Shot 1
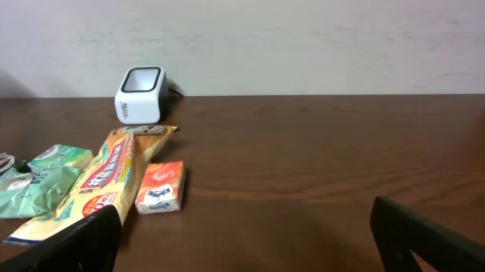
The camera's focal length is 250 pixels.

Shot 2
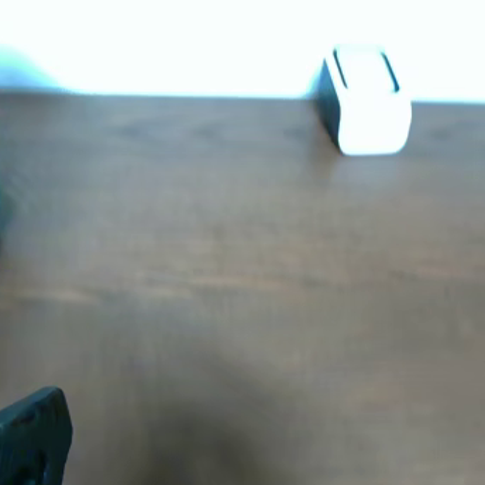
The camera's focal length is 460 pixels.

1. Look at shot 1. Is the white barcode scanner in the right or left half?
Left
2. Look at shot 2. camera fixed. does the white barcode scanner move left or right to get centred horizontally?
Left
